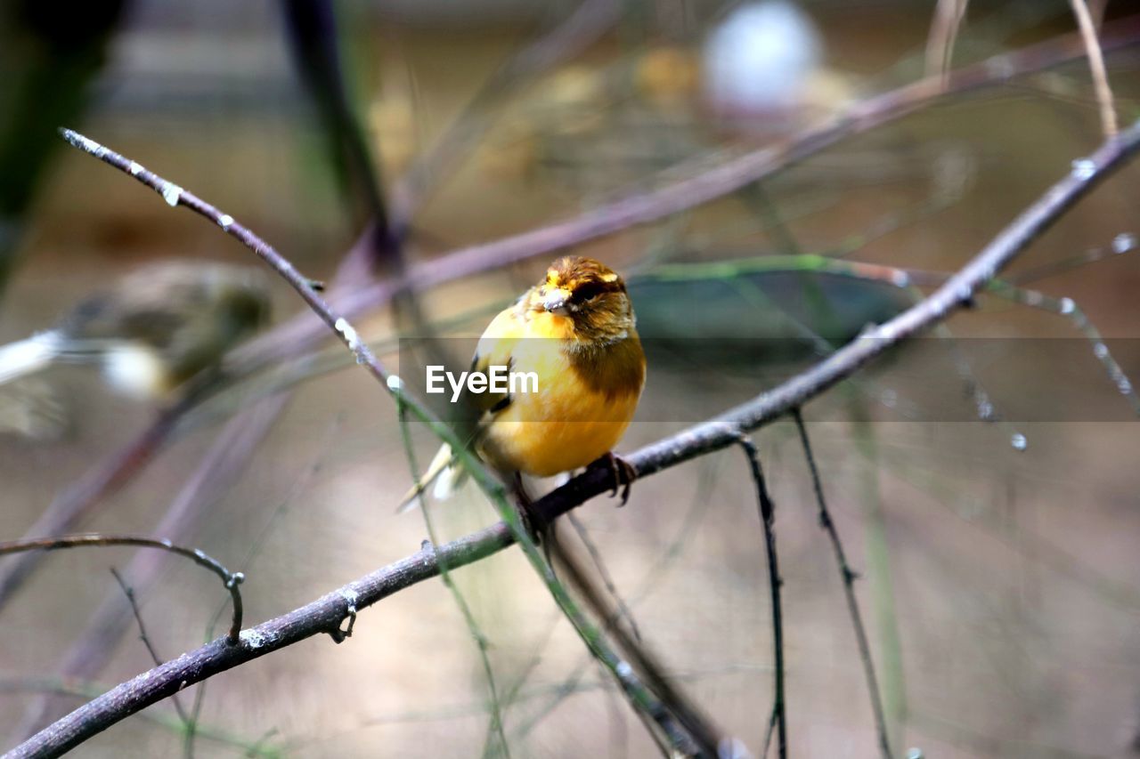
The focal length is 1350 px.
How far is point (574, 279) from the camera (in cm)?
42.6
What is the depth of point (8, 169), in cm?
56.3
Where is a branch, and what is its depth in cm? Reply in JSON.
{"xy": [438, 430], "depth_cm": 36.9}
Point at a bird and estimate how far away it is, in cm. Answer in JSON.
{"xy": [563, 388], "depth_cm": 44.5}
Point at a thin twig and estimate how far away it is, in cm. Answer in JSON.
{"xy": [457, 593], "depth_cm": 38.6}
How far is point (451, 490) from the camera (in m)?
0.499
